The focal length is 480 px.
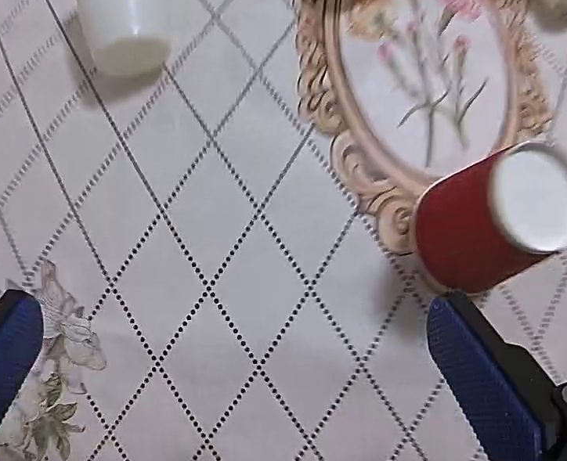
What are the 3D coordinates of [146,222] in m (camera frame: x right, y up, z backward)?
(-0.097, 0.004, -0.334)

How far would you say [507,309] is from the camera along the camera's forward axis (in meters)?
0.33

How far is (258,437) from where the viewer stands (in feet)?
1.02

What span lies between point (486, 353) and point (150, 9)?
31.5cm

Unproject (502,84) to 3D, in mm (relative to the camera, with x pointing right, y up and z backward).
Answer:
(186, 114, -359)

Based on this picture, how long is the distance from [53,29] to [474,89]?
0.36 metres

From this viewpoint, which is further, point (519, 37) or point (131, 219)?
point (519, 37)

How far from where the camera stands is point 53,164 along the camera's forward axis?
1.114ft

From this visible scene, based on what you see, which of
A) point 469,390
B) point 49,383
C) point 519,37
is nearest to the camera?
point 469,390

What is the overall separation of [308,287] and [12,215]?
230mm

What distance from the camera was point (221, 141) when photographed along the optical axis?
0.34 meters

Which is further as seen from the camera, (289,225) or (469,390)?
(289,225)

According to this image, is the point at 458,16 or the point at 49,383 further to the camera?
the point at 458,16

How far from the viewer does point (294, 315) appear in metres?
0.33

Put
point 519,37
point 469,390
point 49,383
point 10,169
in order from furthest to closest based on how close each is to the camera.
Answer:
point 519,37 → point 10,169 → point 49,383 → point 469,390

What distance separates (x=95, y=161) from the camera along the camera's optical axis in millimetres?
340

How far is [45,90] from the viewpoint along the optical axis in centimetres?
35.0

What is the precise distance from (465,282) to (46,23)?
400 mm

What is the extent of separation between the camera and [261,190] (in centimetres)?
34.0

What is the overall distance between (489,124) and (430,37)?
0.09 metres

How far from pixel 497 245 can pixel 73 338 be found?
282 millimetres

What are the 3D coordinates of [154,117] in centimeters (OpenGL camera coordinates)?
(-9.7, 8.5, -34.8)

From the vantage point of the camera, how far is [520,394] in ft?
0.25
